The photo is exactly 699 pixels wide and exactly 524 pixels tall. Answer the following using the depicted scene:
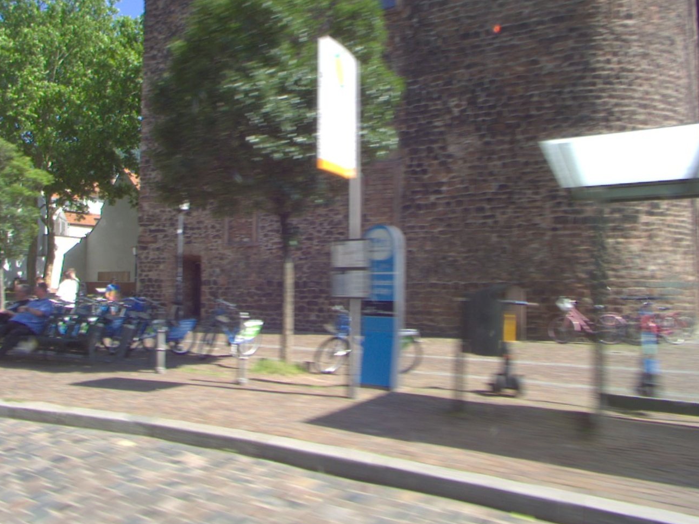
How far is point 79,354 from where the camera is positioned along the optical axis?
8.26 m

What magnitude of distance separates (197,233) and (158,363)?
10976 mm

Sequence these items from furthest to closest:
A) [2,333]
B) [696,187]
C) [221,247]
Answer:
1. [221,247]
2. [2,333]
3. [696,187]

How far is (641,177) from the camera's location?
5528mm

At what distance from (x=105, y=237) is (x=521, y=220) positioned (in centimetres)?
4796

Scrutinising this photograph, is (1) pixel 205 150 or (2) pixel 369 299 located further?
(1) pixel 205 150

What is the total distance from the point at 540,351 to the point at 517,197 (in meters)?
4.38

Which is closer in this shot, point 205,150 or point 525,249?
point 205,150

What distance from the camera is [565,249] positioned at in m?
14.7

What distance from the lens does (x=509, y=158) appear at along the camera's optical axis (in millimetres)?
15289

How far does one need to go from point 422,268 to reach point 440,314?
1378mm

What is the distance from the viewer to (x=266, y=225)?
17.7m

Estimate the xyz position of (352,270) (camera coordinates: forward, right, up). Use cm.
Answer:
(615, 2, -9)

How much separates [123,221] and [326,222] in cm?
4018

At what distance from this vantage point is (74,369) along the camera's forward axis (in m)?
7.62

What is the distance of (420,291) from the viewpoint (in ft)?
52.4

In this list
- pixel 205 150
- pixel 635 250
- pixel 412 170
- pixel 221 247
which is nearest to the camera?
pixel 205 150

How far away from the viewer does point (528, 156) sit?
49.6 feet

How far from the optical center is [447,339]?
50.4 feet

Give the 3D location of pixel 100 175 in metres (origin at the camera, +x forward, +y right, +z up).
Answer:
(38.46, -18.68, 6.30)

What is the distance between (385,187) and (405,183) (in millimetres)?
640

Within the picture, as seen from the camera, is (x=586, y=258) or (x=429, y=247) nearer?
(x=586, y=258)

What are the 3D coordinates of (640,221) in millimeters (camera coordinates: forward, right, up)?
(14587, 7418, 987)
